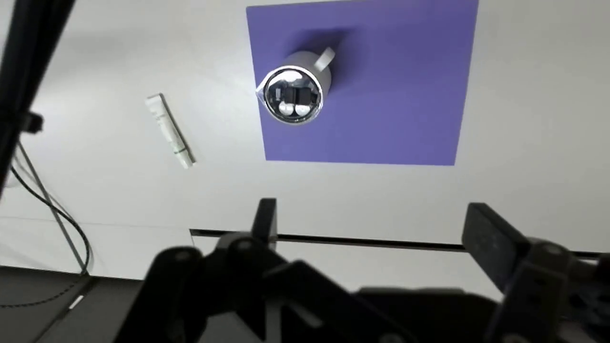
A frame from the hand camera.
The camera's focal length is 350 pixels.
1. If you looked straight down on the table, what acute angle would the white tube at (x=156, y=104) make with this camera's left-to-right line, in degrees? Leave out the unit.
68
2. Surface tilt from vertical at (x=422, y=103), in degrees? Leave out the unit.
88
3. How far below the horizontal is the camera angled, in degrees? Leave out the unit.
59
